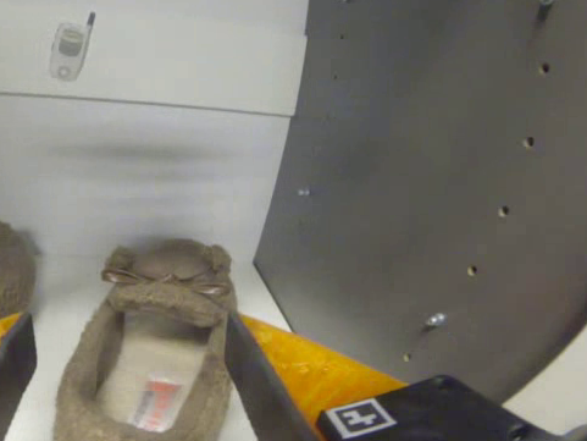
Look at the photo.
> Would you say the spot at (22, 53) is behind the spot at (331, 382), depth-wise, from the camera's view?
yes
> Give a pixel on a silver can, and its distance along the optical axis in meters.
The camera can't see the silver can from here.
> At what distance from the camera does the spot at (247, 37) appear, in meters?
approximately 0.27 meters
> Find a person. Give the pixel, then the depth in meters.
I can't answer that: there isn't a person in the photo.
